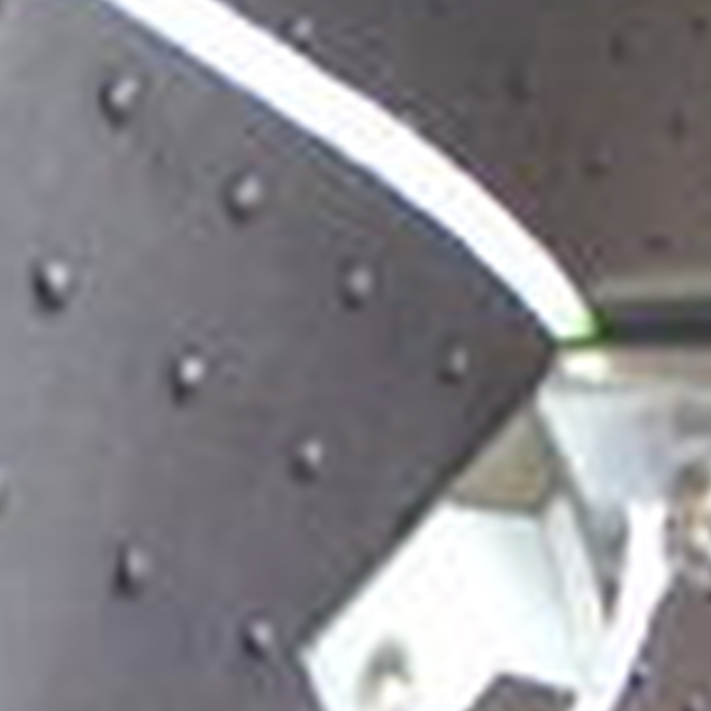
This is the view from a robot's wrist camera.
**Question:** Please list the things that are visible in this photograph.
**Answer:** Visible are dark panels with small raised bumps, a bright white curved strip, and pale, metallic-looking parts.

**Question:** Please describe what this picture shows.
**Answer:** The picture is a blurry close-up of dark, studded surfaces separated by a bright white curved band, with pale, angular, metallic-looking parts at the lower right.

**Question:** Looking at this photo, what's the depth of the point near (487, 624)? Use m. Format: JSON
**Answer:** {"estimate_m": 0.179}

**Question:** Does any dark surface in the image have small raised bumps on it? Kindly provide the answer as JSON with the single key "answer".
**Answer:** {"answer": "yes"}

